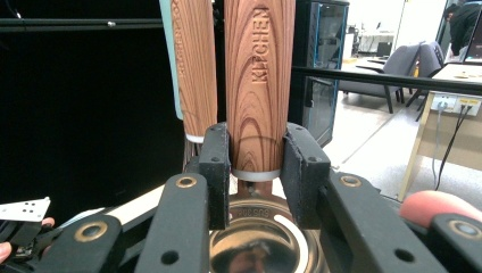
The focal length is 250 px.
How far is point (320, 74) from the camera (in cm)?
112.8
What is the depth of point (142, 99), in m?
1.141
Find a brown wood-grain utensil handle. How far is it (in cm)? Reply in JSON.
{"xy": [258, 85], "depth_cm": 8.9}
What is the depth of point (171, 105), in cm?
125.6
